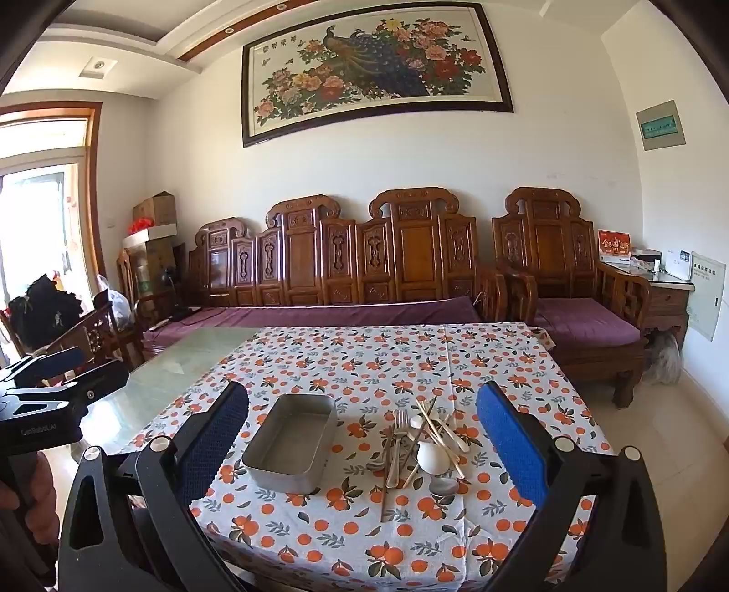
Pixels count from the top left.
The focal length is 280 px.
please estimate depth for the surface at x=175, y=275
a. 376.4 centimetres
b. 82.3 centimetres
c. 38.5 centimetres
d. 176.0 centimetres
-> d
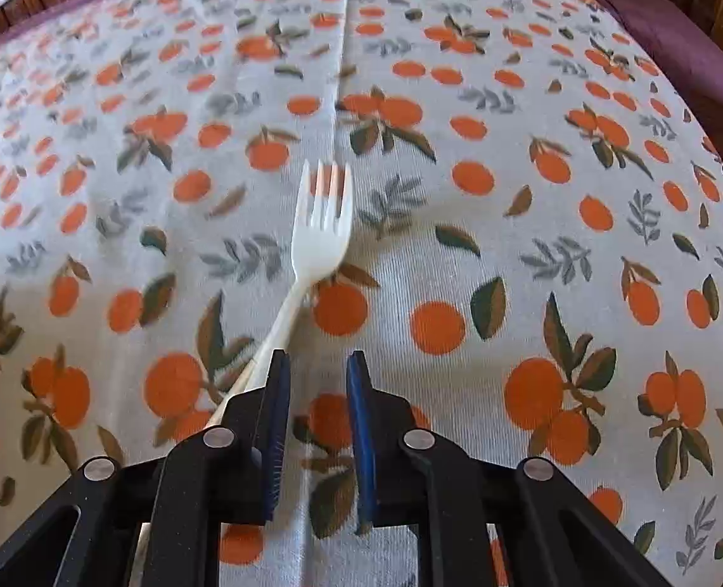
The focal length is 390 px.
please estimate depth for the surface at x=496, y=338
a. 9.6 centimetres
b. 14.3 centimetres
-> b
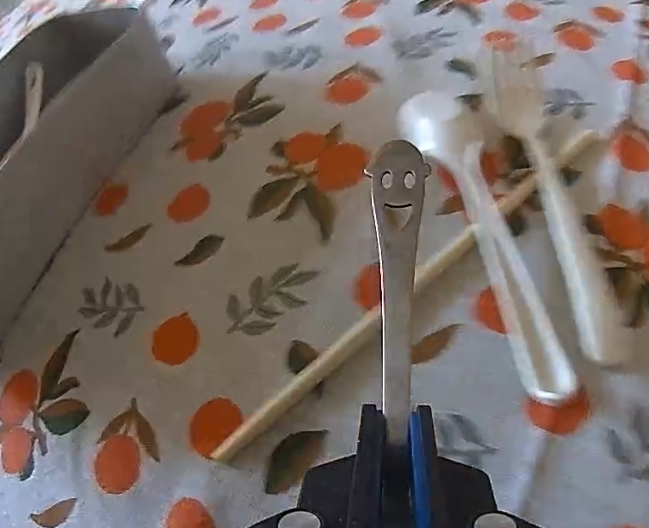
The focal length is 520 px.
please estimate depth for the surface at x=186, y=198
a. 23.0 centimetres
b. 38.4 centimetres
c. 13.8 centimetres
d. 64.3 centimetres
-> a
